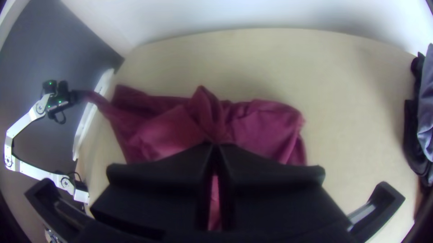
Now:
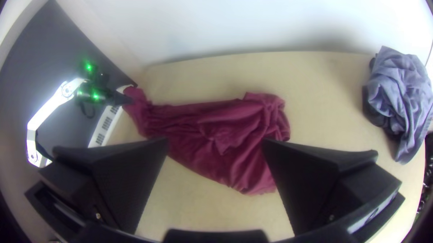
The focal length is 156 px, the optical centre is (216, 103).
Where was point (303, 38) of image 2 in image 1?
[318, 14]
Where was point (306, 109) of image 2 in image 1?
[320, 130]
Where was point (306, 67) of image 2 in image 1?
[325, 55]
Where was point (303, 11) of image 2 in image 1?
out of view
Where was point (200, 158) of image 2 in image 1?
hidden
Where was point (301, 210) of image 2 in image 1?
on the gripper
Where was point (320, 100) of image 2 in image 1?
[344, 115]
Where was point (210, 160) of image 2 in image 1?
hidden
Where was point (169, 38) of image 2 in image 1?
[151, 14]
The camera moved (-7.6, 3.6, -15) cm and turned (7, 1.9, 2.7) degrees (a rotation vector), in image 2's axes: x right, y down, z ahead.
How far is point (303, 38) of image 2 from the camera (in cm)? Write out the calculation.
In image 1: (318, 14)
Lens distortion: too large to triangulate
Estimated depth ≈ 47.7 cm
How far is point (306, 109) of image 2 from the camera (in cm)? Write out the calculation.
In image 1: (320, 130)
Lens distortion: too large to triangulate
Estimated depth ≈ 31.5 cm
